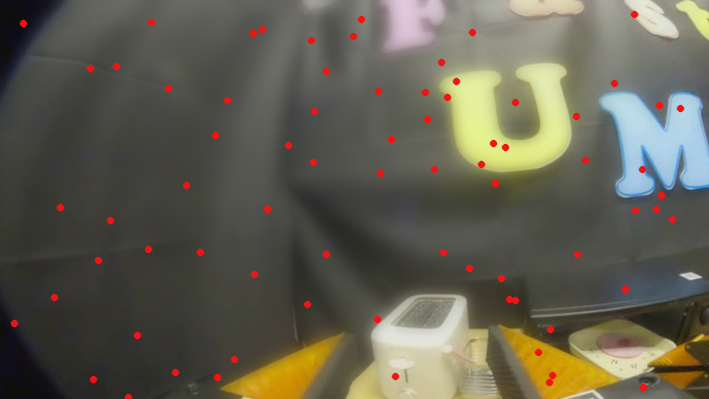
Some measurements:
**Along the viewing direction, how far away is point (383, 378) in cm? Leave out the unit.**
40.5

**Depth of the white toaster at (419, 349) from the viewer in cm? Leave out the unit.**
36.9

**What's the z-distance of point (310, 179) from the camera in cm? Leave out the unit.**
89.0

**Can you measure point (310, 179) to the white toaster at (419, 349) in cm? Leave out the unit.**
65.1

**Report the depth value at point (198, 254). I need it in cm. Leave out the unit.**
62.4

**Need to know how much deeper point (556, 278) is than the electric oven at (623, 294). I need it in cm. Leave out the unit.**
15.1

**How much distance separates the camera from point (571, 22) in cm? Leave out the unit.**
54.4

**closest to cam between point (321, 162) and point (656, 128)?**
point (656, 128)

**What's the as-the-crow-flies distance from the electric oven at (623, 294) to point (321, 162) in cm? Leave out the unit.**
83.5

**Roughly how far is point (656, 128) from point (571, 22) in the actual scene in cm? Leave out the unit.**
45.4

